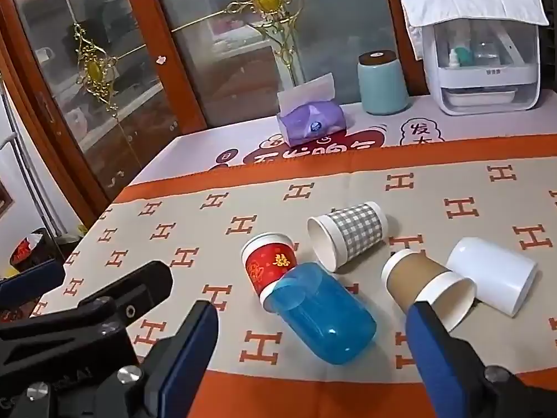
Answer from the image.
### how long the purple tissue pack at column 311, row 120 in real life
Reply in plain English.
The actual length of the purple tissue pack at column 311, row 120 is close to 5.5 inches.

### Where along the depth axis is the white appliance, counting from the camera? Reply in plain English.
The estimated depth of the white appliance from the camera is 22.1 inches.

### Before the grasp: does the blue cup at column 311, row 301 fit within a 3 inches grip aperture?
Yes.

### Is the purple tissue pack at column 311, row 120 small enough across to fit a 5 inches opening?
Yes.

